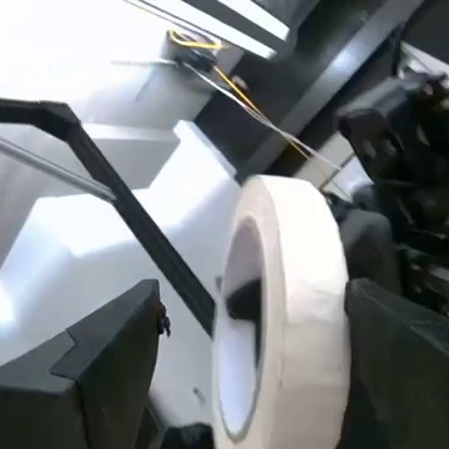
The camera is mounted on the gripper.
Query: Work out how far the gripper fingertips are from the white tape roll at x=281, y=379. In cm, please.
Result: 2.3 centimeters
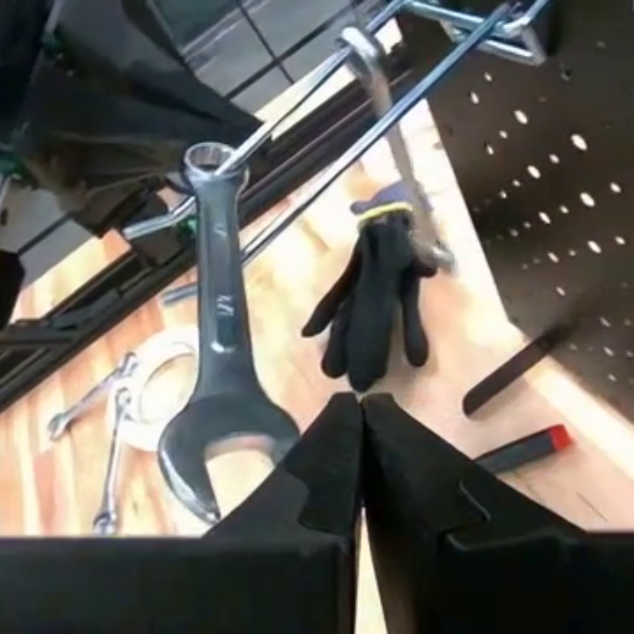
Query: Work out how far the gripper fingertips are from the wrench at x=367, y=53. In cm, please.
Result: 11.7 centimeters
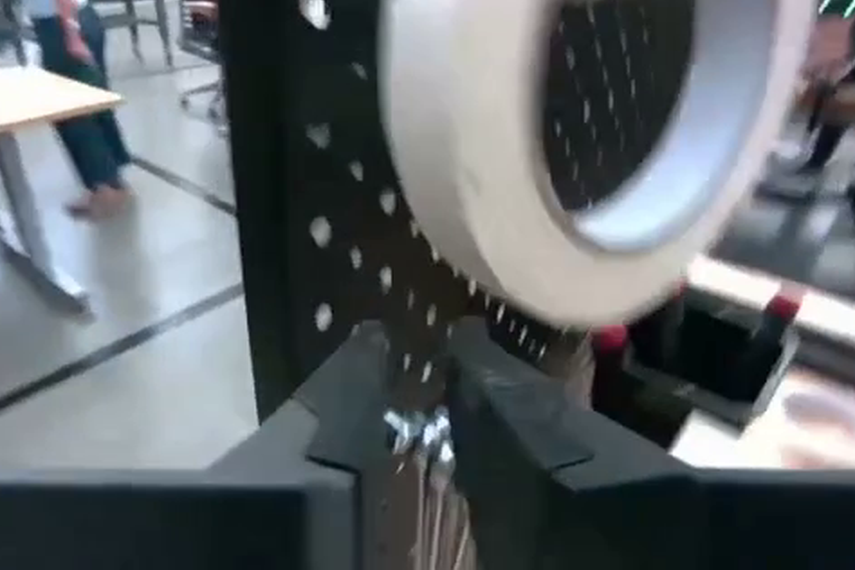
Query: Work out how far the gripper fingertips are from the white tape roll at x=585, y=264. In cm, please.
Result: 6.9 centimeters
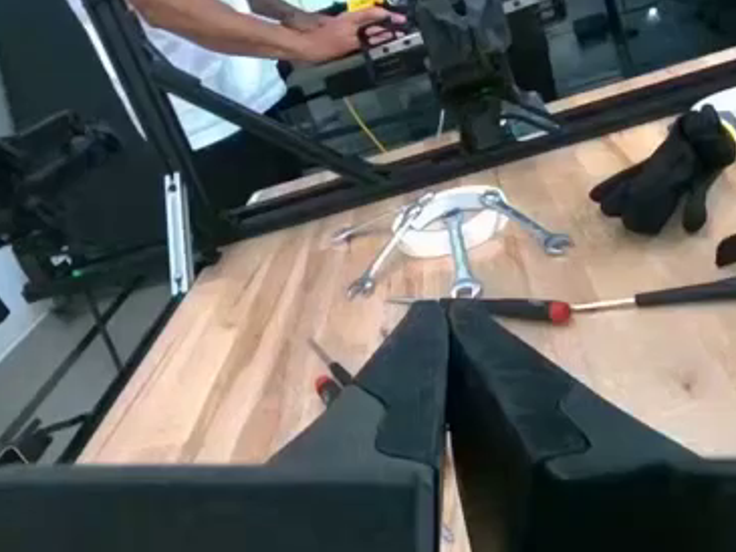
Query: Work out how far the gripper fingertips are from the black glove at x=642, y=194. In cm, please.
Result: 43.4 centimeters
